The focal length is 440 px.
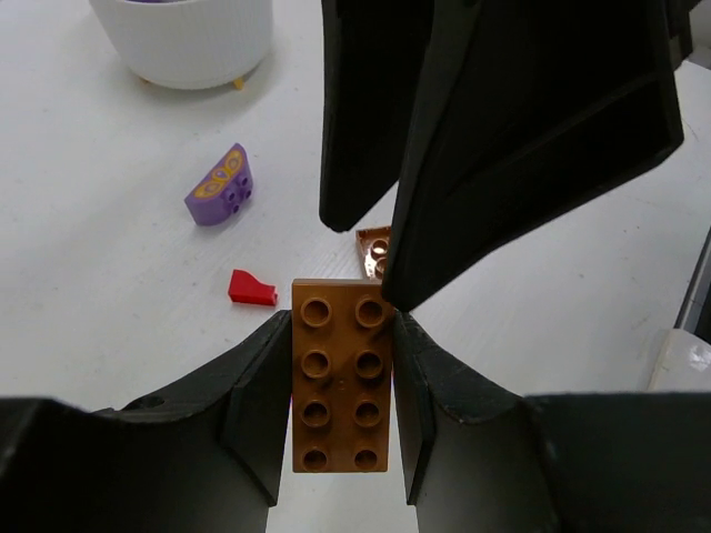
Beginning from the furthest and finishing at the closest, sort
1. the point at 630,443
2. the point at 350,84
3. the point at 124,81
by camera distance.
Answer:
the point at 124,81 → the point at 350,84 → the point at 630,443

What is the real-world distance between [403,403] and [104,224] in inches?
12.46

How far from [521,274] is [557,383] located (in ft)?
0.274

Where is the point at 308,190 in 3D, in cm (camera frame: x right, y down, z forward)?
(-4.1, -6.8, 35.7)

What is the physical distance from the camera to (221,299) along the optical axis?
312 mm

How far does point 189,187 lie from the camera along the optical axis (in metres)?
0.353

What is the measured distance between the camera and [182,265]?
322 millimetres

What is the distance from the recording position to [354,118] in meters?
0.142

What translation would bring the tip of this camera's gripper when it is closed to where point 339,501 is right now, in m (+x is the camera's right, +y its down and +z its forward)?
(-0.006, 0.121, 0.109)

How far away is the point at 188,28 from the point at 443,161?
0.318 meters

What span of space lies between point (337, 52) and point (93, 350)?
264mm

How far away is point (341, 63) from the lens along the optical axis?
0.132 meters

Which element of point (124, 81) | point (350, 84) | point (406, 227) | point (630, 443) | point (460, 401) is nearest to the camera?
point (630, 443)

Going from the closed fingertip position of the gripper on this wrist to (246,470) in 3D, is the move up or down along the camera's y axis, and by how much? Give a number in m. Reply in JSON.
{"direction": "down", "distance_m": 0.021}

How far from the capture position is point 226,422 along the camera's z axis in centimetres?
7.1

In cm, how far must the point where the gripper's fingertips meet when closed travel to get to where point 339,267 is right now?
18.0

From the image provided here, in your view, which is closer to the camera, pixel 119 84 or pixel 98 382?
pixel 98 382

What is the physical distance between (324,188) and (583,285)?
260 millimetres

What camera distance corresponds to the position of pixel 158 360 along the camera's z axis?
0.953 ft

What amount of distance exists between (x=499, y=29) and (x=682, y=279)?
345 mm

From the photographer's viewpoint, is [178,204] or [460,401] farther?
[178,204]

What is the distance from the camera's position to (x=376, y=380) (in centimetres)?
13.6

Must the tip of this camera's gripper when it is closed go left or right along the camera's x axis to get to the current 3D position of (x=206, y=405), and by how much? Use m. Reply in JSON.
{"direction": "left", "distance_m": 0.019}

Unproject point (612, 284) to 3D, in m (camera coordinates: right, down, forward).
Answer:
(0.195, 0.009, 0.332)

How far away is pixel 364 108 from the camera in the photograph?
14.2 cm

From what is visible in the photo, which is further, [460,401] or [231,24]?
[231,24]

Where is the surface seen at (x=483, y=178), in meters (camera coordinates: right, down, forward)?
(0.030, -0.023, 0.104)
